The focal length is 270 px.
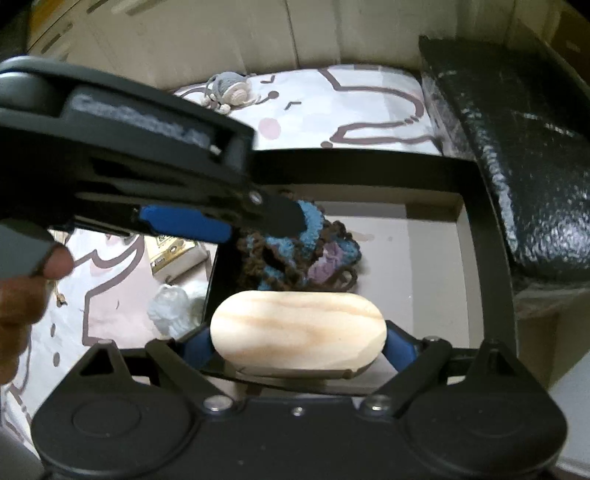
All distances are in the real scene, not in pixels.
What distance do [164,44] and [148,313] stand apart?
1.309 feet

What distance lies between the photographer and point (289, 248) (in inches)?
8.13

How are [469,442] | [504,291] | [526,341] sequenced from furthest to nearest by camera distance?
[526,341]
[504,291]
[469,442]

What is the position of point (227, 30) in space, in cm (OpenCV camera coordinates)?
(-11.2, -34.4, 30.1)

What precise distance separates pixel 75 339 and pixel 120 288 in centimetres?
12.6

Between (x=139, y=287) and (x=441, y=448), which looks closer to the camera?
(x=441, y=448)

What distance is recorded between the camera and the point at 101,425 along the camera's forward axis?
38 millimetres

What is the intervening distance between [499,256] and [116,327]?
0.390 metres

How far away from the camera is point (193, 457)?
0.123 feet

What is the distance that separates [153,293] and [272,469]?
0.270m

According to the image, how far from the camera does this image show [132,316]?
0.855 ft

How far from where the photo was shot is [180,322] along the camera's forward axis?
0.815ft

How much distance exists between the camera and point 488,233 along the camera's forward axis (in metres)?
0.186

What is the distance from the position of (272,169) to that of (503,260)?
0.716 ft

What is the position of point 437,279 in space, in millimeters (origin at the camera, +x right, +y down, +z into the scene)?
(127, 22, 230)

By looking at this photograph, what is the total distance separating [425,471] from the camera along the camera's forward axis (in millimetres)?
33

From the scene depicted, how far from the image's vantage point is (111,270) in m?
0.281

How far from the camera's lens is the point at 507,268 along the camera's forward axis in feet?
0.516

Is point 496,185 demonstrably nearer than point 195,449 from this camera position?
No

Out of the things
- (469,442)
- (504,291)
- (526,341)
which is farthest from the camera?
(526,341)

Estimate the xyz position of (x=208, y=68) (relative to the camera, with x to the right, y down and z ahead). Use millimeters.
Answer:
(-153, -311, 358)

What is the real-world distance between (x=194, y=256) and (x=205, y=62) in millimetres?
332
